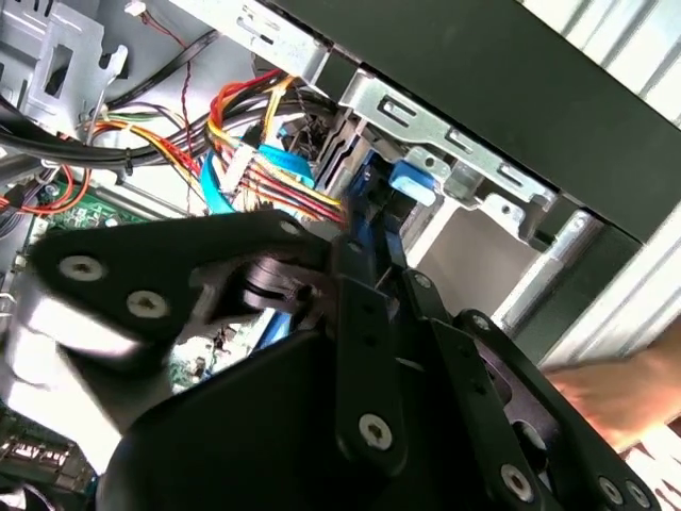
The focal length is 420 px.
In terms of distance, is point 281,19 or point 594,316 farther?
point 594,316

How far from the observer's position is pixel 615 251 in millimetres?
151

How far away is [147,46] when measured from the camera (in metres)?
0.26

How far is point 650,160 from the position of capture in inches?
5.43

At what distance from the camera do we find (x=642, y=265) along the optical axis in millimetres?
359

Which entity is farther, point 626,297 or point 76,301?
point 626,297

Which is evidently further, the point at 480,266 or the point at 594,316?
the point at 594,316

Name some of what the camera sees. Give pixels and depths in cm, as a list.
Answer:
- blue carrier [410,181]: 14.7 cm

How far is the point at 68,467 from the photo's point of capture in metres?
0.35

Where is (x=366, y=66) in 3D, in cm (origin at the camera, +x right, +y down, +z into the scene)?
(0.8, -5.5, 12.4)

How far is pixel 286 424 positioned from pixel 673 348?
0.46 m

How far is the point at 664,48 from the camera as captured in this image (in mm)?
291

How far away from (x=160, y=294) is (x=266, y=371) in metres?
0.02

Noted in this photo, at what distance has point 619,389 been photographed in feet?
1.23

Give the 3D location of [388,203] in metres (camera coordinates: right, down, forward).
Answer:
(0.019, -0.019, 0.160)

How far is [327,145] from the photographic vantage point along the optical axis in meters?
0.24

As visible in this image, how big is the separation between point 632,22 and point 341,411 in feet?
1.13

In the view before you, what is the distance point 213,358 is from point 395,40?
0.29m
